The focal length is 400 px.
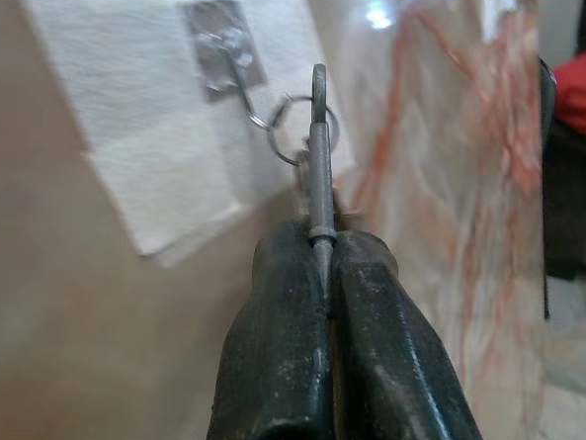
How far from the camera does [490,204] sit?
1.091ft

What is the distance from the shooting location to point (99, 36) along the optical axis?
8.6cm

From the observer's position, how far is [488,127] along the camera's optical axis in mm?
314

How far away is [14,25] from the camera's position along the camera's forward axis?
0.074 metres

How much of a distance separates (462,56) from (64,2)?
244 millimetres

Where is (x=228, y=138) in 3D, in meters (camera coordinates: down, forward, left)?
(-0.023, 0.114, 0.018)

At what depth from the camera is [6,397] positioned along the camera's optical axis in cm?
7.6

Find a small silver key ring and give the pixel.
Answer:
(296,131)

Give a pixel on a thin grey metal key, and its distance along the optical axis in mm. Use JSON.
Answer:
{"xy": [317, 183], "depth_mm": 107}

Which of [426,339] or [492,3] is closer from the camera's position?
[426,339]

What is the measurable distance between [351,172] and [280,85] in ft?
0.169

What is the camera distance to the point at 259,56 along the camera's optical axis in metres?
0.121

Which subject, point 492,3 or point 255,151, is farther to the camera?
point 492,3

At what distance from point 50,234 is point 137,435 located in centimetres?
5.5

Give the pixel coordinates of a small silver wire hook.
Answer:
[234, 68]

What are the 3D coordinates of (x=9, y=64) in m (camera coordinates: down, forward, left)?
(-0.029, 0.074, 0.053)

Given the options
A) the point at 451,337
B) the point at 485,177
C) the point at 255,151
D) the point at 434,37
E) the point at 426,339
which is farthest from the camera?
the point at 485,177

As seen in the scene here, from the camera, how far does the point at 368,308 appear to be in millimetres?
64

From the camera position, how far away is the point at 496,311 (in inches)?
14.76
